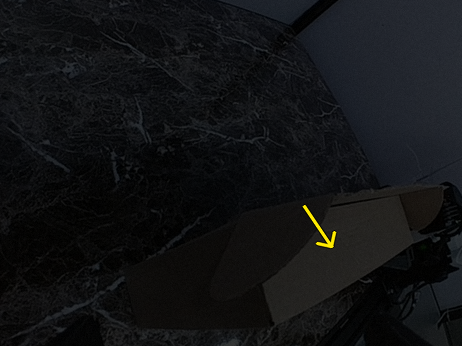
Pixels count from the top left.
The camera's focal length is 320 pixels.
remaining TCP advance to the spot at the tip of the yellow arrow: 0.103 meters
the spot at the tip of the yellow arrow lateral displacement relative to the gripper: 0.065 meters to the right
